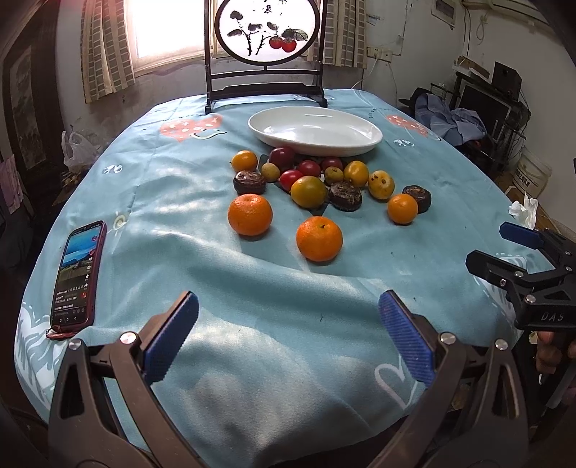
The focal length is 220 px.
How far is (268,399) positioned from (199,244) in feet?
0.485

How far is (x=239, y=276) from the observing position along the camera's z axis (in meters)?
0.180

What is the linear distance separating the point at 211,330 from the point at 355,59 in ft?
4.330

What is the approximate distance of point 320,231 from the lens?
19.8 cm

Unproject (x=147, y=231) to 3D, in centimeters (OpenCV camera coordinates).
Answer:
(-16.0, 0.3, 21.6)

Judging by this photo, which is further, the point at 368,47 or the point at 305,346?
the point at 368,47

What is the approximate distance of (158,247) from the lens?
0.670 ft

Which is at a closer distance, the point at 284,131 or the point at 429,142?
the point at 284,131

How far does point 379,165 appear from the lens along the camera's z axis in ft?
1.150

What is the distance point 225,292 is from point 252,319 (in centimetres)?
3.5

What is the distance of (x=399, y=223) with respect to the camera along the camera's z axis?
246mm

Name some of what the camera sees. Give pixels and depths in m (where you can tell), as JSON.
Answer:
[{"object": "phone", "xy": [77, 275]}, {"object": "white oval plate", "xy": [364, 138]}, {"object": "blue tablecloth", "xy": [251, 288], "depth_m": 0.176}, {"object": "framed round painting", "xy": [266, 32]}]

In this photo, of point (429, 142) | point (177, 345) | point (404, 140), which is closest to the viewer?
point (177, 345)

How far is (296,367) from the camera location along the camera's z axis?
131 millimetres

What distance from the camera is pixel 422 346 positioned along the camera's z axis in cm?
6.4

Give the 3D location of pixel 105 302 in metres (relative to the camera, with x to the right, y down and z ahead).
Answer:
(-0.186, 0.075, 0.159)

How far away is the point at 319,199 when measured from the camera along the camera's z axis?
25.3 centimetres

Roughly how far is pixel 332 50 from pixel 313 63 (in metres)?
0.226
